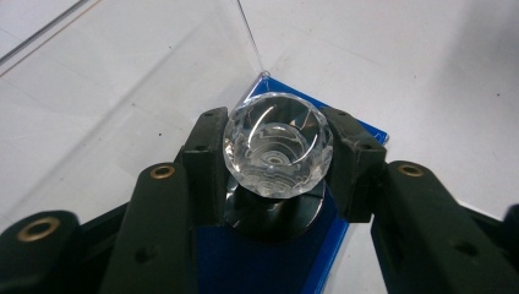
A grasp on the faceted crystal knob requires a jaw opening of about 35 millimeters.
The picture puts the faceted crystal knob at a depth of 84 millimeters.
